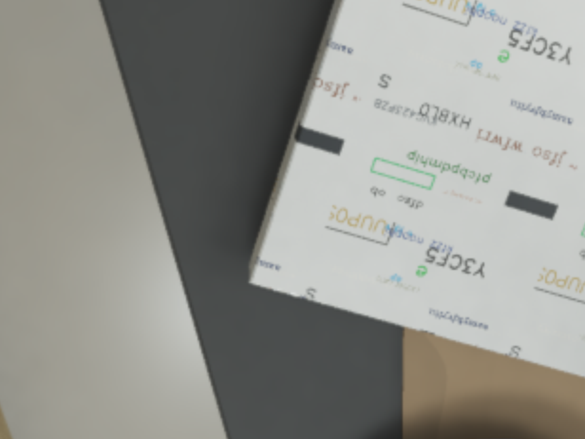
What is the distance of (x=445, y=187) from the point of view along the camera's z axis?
0.342 m

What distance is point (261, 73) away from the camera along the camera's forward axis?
1.149 ft

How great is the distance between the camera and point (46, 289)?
1062 mm

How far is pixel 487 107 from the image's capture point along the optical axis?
334 millimetres

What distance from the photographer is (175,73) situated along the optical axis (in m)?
0.349

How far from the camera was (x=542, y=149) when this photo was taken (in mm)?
340

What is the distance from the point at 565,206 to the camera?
1.136ft
